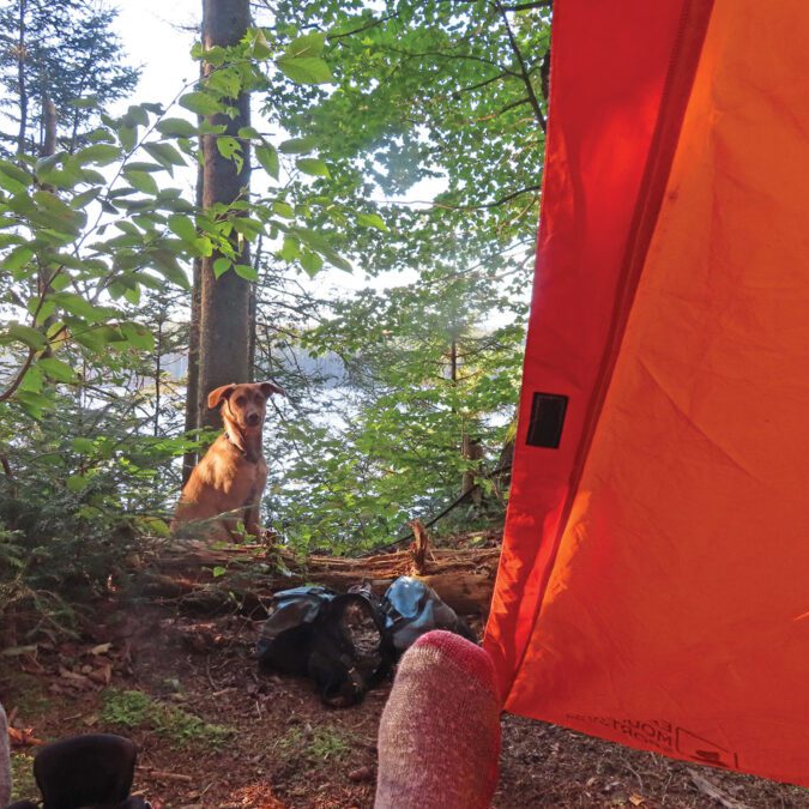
What's the distance from my viewpoint to the tan dog?
Answer:
2.41m
Please work out how wide the tan dog is.
Answer:
0.24m
